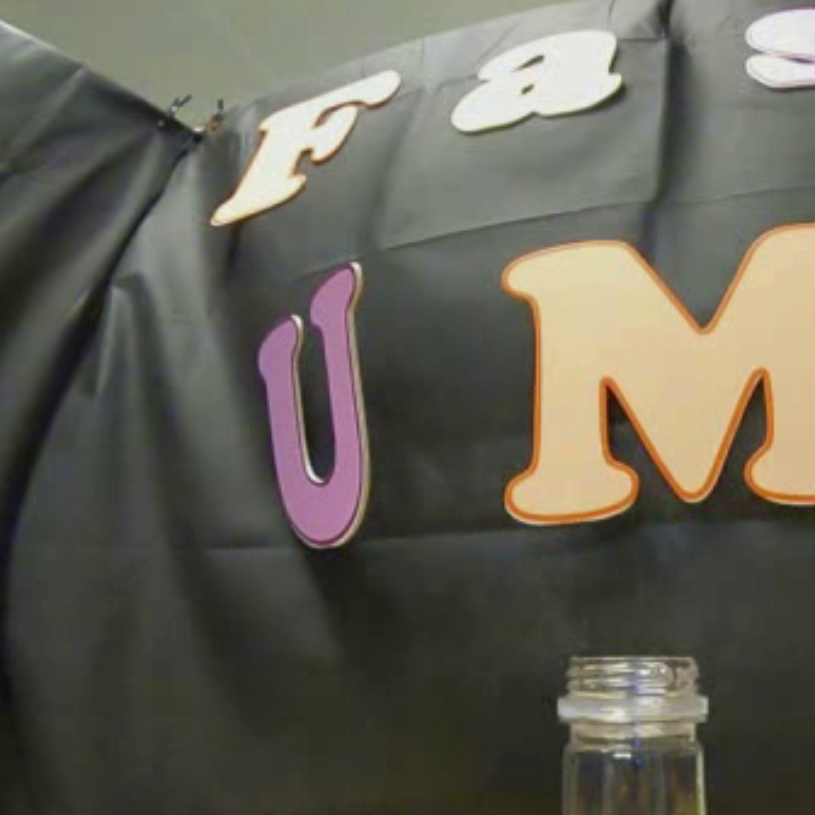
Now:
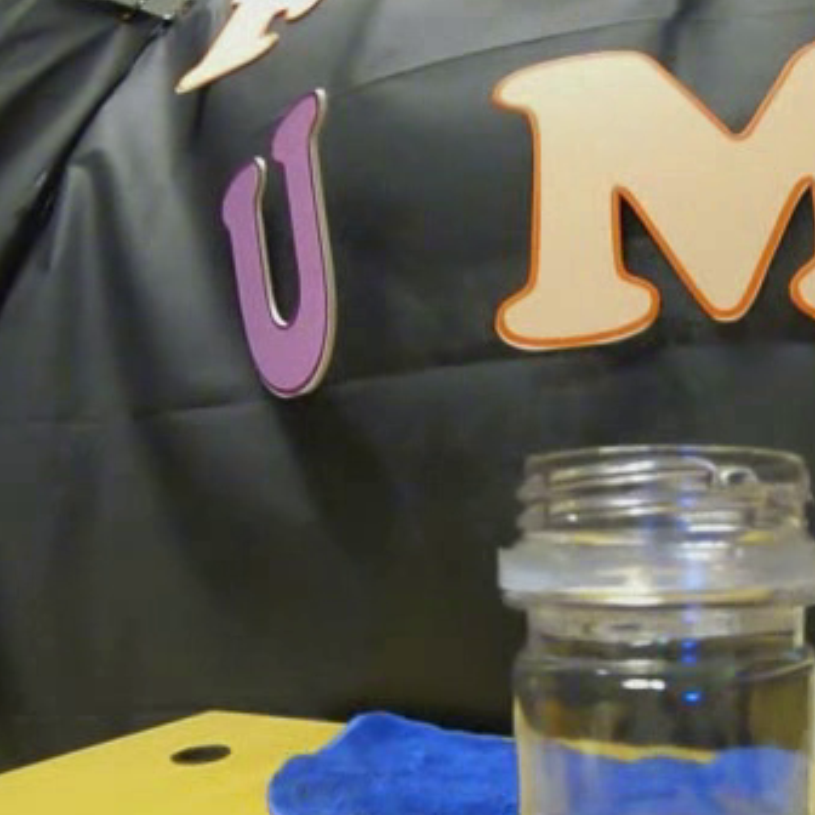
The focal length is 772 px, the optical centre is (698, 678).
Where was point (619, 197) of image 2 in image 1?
[606, 387]
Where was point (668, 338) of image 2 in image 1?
[645, 516]
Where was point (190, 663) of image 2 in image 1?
[219, 778]
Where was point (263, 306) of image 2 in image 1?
[297, 461]
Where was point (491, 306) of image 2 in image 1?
[500, 482]
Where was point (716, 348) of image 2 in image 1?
[684, 524]
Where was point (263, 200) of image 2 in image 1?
[300, 359]
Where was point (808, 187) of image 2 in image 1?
[761, 379]
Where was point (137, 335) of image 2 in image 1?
[178, 472]
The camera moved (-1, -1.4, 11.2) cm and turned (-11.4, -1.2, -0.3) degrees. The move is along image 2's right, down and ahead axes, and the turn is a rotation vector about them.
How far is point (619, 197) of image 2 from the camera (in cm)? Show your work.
In image 1: (606, 387)
Lens distortion: too large to triangulate
Depth ≈ 47.6 cm
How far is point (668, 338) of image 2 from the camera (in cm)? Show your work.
In image 1: (645, 516)
Lens distortion: too large to triangulate
Depth ≈ 50.5 cm
